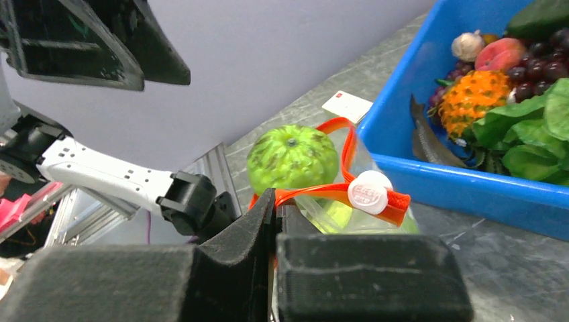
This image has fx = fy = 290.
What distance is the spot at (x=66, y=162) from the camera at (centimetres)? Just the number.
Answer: 43.6
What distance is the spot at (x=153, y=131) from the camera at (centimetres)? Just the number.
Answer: 69.4
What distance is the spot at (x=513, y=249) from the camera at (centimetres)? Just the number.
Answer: 32.9
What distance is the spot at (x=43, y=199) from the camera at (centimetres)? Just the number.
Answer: 107.6
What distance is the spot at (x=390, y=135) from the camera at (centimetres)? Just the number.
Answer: 41.5
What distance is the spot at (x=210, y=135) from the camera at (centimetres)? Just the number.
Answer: 74.8
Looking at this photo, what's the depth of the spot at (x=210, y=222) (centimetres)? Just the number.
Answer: 49.1
